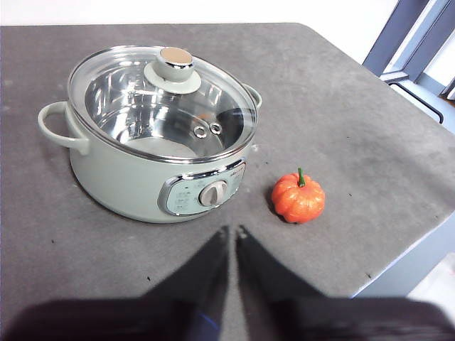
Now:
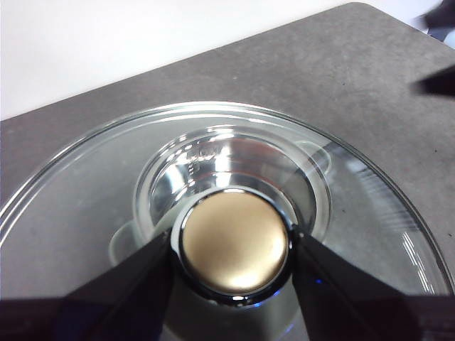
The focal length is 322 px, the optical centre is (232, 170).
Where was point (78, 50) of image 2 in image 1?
out of view
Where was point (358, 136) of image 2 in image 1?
[287, 115]
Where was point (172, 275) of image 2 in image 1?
on the gripper
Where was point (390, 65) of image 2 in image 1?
[321, 72]
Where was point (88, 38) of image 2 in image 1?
out of view
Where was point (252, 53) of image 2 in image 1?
[204, 36]
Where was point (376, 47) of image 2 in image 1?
[311, 58]
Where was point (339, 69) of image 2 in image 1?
[279, 65]
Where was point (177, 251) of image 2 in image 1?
moved
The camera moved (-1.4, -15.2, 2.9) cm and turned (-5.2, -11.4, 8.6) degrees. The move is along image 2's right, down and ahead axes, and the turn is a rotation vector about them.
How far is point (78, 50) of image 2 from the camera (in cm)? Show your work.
Same point in image 1: out of view, so can't triangulate
Depth by eye ≈ 63.9 cm
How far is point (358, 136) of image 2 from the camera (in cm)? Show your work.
Same point in image 1: (287, 115)
Lens distortion: small
Corrected for the turn = (287, 115) rotated by (5.2, 11.4, -8.6) degrees = (346, 67)
Disparity in y = 67 - 136 = -69 px
Pixels from centre = 67 - 170 = -103 px
Depth = (focal length * move down - pixels from centre * move ahead) / disparity = (322 * (-15.2) - (-103) * 2.9) / (-69) = (-4894.4 - (-298.7)) / (-69) = -4595.7 / (-69) = 66.6 cm
